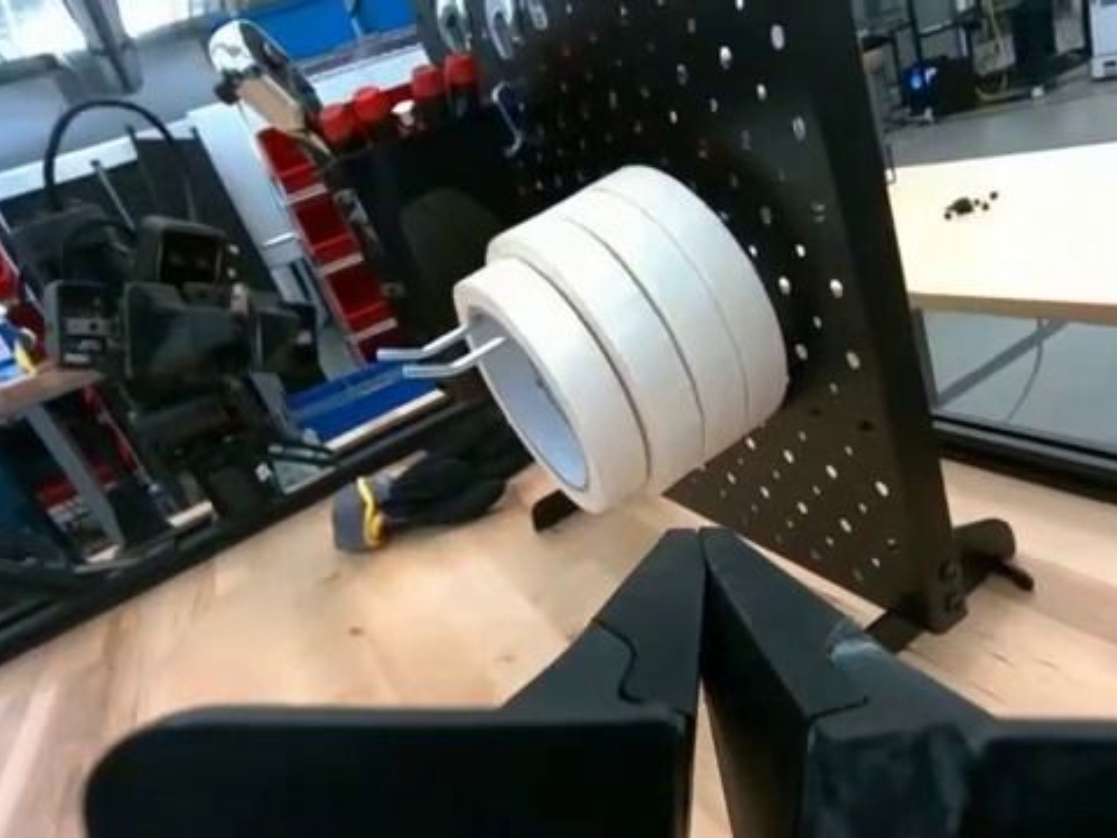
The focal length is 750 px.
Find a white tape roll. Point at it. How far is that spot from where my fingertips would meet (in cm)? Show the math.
Where the fingertips would meet: at (696, 551), depth ≈ 10.9 cm
White tape roll: at (557, 387), depth ≈ 23.8 cm
Forward = object depth − fingertip depth = 23.8 − 10.9 = 12.9 cm
Right of the fingertips ≈ -3.2 cm
Down from the fingertips ≈ -3.0 cm
Straight-line distance = √(forward² + right² + down²) = √(12.9² + (-3.2)² + (-3.0)²) = 13.6 cm
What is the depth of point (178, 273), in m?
0.546
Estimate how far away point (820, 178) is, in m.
0.223
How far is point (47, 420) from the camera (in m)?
2.126
